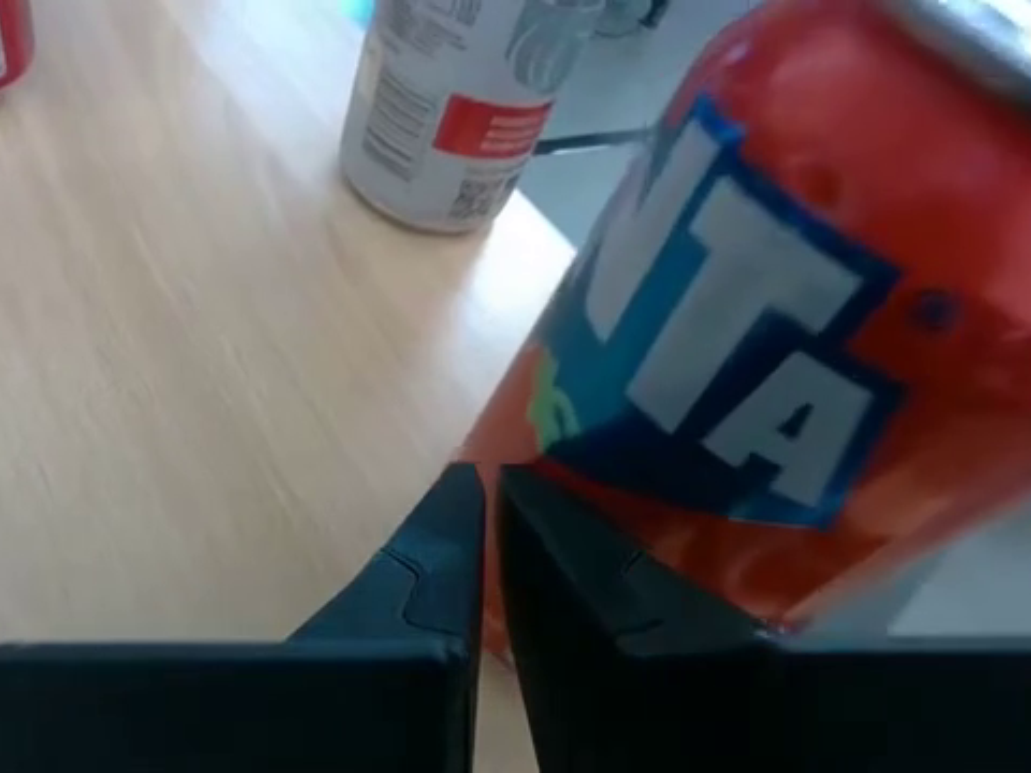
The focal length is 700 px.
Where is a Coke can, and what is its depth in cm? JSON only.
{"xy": [467, 63], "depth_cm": 17.1}
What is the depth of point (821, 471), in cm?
7.4
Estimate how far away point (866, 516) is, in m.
0.076
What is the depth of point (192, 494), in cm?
14.5
